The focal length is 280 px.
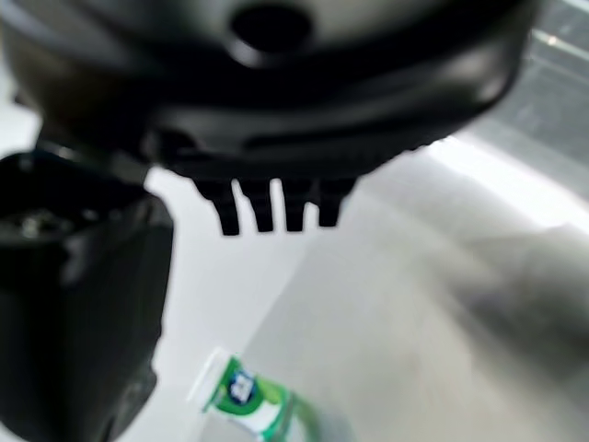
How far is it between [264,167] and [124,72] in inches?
1.29

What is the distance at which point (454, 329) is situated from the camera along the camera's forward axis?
0.711 ft

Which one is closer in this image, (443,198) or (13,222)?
(13,222)

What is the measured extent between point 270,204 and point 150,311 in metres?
0.083

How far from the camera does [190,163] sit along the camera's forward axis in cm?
6.9

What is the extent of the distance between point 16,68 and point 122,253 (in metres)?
0.041

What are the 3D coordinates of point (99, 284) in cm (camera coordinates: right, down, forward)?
(-4.3, 1.2, 6.2)

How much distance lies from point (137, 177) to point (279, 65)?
52mm

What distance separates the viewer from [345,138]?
58 millimetres

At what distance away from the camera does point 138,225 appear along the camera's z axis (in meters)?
0.069

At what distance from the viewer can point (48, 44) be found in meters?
0.047

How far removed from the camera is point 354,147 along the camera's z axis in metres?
0.061

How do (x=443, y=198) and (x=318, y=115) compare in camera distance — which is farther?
(x=443, y=198)

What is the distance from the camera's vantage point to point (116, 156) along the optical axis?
0.071m

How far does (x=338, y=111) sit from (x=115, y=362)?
8.5 cm

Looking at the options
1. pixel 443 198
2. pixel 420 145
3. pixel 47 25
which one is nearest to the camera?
pixel 47 25

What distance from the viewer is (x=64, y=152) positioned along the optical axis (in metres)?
0.071

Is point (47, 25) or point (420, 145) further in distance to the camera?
point (420, 145)

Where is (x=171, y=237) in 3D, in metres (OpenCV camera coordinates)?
(-0.036, 0.002, 0.083)

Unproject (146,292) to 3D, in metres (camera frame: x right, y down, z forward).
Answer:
(-0.042, 0.018, 0.079)

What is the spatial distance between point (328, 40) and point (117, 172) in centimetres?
6.1

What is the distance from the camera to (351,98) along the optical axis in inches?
2.02

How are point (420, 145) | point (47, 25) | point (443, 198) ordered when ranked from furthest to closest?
point (443, 198)
point (420, 145)
point (47, 25)
